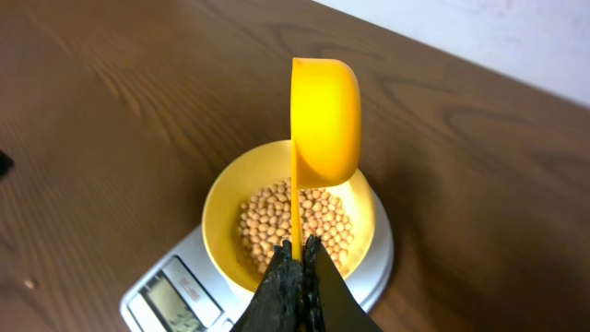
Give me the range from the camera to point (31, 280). Approx. 11.0 inches
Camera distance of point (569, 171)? Approx. 11.6 inches
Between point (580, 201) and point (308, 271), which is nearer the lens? Point (308, 271)
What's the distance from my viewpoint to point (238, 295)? Approx. 9.1 inches
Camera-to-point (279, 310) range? Approx. 2.6 inches
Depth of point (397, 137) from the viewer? Approx. 13.2 inches
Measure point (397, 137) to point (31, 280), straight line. Approx. 15.5 inches
